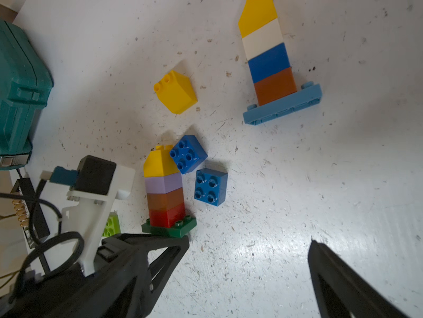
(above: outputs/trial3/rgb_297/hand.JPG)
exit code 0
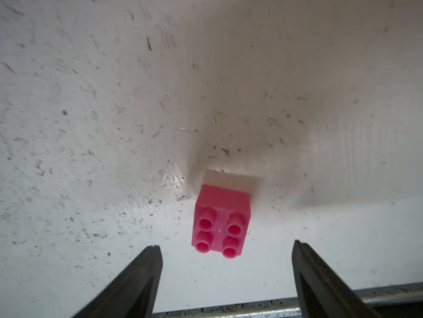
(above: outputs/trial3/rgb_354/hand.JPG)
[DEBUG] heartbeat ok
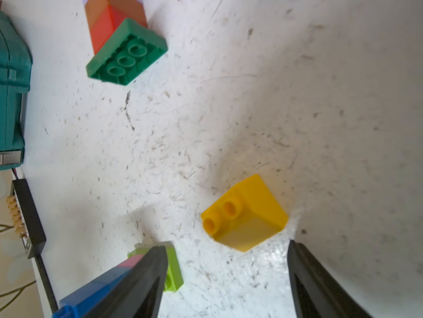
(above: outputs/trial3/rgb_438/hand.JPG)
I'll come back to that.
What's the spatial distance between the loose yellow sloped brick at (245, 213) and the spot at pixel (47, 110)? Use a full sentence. Measured in 3D, the distance from the loose yellow sloped brick at (245, 213) to the spot at pixel (47, 110) is 37.4 centimetres.
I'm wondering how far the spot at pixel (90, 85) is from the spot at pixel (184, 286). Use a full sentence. Measured in 3D, the distance from the spot at pixel (184, 286) to the spot at pixel (90, 85) is 22.9 centimetres.
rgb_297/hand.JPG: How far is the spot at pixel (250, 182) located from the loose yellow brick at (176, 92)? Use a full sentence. The loose yellow brick at (176, 92) lies at a distance from the spot at pixel (250, 182) of about 12.5 centimetres.
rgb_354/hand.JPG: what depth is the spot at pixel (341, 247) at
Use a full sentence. Judging by eye, the spot at pixel (341, 247) is 12.4 centimetres from the camera.
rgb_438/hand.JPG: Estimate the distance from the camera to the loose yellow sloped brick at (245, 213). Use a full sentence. The loose yellow sloped brick at (245, 213) has a depth from the camera of 9.0 centimetres.
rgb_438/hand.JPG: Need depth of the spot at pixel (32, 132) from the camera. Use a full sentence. Measured from the camera, the spot at pixel (32, 132) is 36.5 centimetres away.
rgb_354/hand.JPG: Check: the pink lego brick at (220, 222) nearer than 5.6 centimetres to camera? No.
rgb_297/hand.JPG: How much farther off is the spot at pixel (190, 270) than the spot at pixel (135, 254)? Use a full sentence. The offset in depth of the spot at pixel (190, 270) relative to the spot at pixel (135, 254) is 14.4 centimetres.
